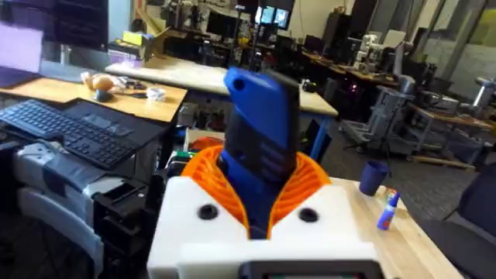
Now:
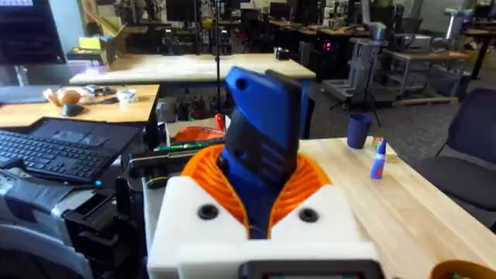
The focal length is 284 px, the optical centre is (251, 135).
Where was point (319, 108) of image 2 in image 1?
[334, 146]
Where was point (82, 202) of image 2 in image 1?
[111, 188]
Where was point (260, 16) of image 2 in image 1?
[293, 45]
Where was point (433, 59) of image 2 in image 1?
[456, 123]
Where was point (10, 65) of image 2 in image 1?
[57, 43]
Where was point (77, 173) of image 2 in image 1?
[99, 158]
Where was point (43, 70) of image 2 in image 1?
[85, 53]
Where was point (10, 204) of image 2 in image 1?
[45, 174]
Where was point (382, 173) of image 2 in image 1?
[389, 225]
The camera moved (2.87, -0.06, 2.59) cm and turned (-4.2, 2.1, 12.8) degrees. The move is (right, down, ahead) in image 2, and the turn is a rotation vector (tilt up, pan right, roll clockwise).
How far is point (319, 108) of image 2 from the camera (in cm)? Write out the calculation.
In image 1: (334, 146)
Lens distortion: small
With the camera's turn undone = (334, 146) rotated by (4.2, -2.1, -12.8) degrees = (321, 108)
Shift in x = 321 − 319 = 2 px, too small to triangulate
Estimated depth ≈ 397.7 cm
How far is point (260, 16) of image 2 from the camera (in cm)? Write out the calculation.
In image 1: (293, 45)
Lens distortion: small
With the camera's turn undone = (293, 45) rotated by (4.2, -2.1, -12.8) degrees = (260, 16)
Shift in x = 260 − 260 = 0 px, too small to triangulate
Estimated depth ≈ 535.2 cm
